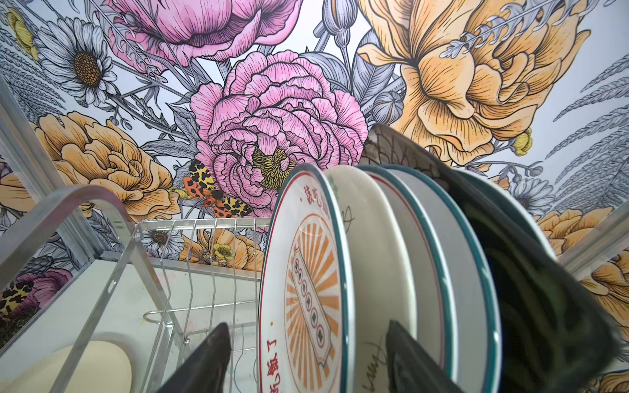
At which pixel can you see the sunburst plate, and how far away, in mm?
(306, 289), 144 mm

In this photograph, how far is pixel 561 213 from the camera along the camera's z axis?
465mm

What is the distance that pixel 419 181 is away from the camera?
142 mm

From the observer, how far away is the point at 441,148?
40.5 centimetres

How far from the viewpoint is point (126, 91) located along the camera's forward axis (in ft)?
1.24

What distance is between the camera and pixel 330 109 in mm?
379

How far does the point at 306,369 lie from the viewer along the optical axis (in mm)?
148

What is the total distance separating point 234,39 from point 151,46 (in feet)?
0.43

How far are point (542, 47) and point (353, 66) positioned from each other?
26.3 cm

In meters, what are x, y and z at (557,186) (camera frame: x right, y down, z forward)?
(0.489, -0.041, 0.431)

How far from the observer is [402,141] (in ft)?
0.55

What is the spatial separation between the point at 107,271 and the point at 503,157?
91.0cm

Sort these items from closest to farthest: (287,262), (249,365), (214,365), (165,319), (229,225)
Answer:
1. (214,365)
2. (287,262)
3. (229,225)
4. (165,319)
5. (249,365)

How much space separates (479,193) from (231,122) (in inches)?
15.41

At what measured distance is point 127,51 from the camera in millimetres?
344

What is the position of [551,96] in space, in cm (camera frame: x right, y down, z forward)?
(38.3, -16.5, 34.8)

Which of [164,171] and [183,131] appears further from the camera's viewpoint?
[164,171]

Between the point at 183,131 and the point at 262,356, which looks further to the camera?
the point at 183,131
